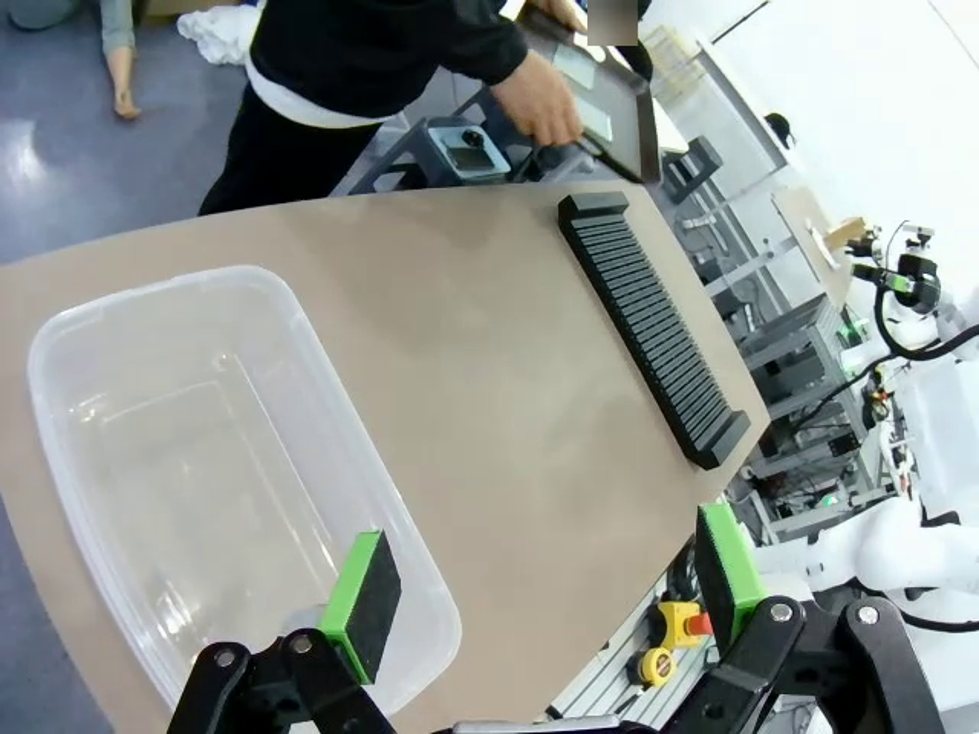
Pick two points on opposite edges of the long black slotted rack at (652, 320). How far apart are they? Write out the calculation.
Real size: about 48.1 cm
Edge pixels: (582, 194), (727, 457)
Size in the image = sqrt((727 - 582)^2 + (457 - 194)^2) = 300 px
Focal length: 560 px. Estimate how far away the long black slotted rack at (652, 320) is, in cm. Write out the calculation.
Depth = focal length * real size / size in the image = 560 * 48.1 / 300 = 89.8 cm
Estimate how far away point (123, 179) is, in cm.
133.3
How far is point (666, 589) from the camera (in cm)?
85.3
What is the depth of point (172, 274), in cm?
44.4
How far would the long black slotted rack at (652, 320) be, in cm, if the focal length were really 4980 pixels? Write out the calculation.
Depth = focal length * real size / size in the image = 4980 * 48.1 / 300 = 798.5 cm
